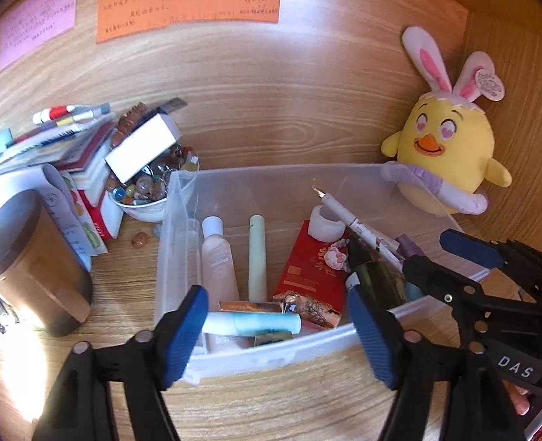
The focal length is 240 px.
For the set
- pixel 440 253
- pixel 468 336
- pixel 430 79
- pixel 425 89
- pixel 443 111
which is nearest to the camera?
pixel 468 336

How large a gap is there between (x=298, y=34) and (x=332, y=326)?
30.6 centimetres

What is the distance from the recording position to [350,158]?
1.196ft

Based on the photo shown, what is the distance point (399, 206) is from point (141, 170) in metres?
0.305

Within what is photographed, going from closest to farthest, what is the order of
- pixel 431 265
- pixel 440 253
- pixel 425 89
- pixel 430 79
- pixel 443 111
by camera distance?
1. pixel 431 265
2. pixel 440 253
3. pixel 443 111
4. pixel 430 79
5. pixel 425 89

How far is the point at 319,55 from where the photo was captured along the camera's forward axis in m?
0.241

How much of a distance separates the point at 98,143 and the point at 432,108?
396 millimetres

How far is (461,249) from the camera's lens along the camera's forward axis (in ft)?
0.475

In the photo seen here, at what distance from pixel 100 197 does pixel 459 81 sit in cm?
49.9

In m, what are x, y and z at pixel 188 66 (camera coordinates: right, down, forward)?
(-0.096, -0.177, 0.219)

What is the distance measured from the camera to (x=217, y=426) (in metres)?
0.121

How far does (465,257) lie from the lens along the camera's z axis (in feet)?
0.471

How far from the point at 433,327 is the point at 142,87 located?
413 mm

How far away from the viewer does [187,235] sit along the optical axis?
0.222m

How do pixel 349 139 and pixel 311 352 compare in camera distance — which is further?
pixel 349 139

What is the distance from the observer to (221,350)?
15.6cm

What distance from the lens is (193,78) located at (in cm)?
23.1

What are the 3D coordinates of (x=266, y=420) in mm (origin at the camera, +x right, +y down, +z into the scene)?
(-5, 145, 128)

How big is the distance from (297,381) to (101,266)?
0.750 ft

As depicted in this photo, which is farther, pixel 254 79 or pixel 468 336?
pixel 254 79

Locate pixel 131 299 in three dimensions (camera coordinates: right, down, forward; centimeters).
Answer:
(-13.4, 7.4, 19.0)

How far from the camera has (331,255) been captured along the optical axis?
216 millimetres
